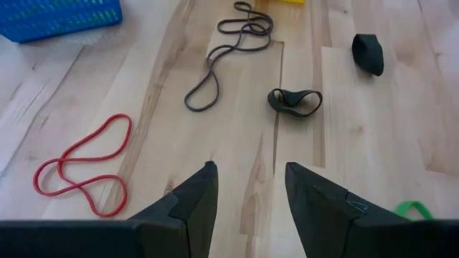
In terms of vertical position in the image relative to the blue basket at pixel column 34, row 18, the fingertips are further down.
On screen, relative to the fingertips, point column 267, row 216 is lower.
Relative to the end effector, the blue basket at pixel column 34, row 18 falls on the left.
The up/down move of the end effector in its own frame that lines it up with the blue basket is 8 cm up.
